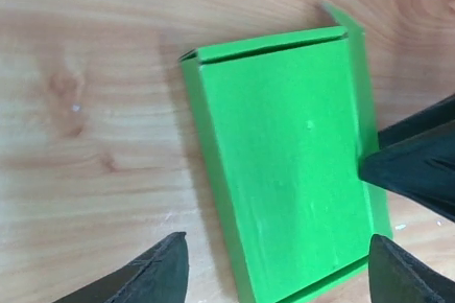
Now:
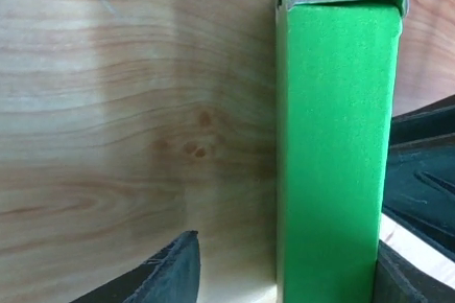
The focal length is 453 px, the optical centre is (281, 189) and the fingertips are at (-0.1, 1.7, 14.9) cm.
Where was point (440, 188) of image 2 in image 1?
[448, 170]
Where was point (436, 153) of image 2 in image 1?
[434, 140]
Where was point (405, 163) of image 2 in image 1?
[413, 153]
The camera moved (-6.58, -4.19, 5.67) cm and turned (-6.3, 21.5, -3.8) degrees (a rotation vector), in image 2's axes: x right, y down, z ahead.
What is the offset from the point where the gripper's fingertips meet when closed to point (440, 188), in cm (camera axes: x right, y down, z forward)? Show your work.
Match in image 1: (448, 170)
Lens distortion: small
Corrected for the turn = (448, 170) rotated by (6.3, -21.5, 3.8) degrees = (274, 127)
Shift in x = 274 - 440 = -166 px
Pixels from centre = 274 - 281 = -7 px
Depth = (focal length * move right - pixels from centre * move ahead) / shift = (453 * (-6.58) - (-7) * 5.67) / (-166) = (-2980.74 - (-39.69)) / (-166) = -2941.05 / (-166) = 17.7 cm
Right of the camera = (x - centre x) * depth / focal length = (440 - 281) * 17.7 / 453 = 6.2 cm
Down from the camera = (y - centre y) * depth / focal length = (188 - 189) * 17.7 / 453 = 0.0 cm
From the fingertips = (right, down, depth) - fingertips = (6.2, 0.0, 17.7) - (-0.1, 1.7, 14.9) = (6.3, -1.7, 2.8) cm
Is that point where the fingertips would close? no
